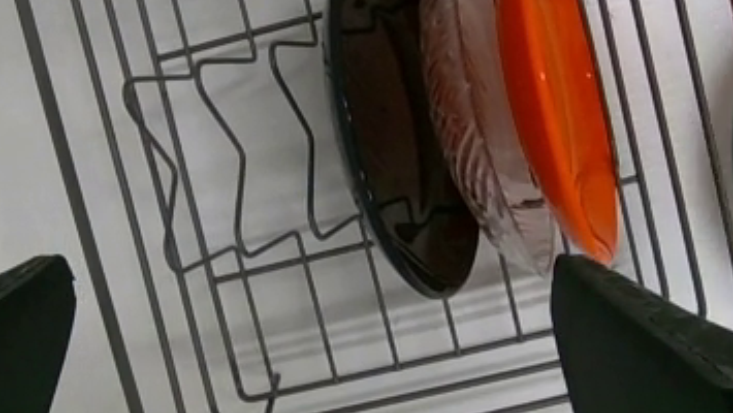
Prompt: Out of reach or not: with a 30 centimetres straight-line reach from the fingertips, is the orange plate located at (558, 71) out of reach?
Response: No

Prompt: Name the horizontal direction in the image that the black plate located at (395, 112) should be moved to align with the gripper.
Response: Left

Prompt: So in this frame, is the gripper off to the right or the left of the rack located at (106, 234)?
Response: Right

